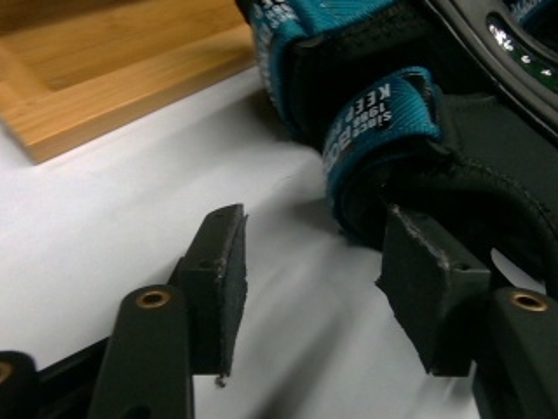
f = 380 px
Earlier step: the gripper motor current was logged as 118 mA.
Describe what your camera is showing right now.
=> Two black gripper fingers reach over a white surface towards a black item with teal straps, with part of a wooden object in the upper left corner.
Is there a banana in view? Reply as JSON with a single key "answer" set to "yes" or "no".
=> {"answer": "no"}
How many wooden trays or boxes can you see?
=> Just one
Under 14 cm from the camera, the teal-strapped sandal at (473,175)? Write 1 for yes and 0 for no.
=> 1
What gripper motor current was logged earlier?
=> The gripper motor current was logged as 118 mA.
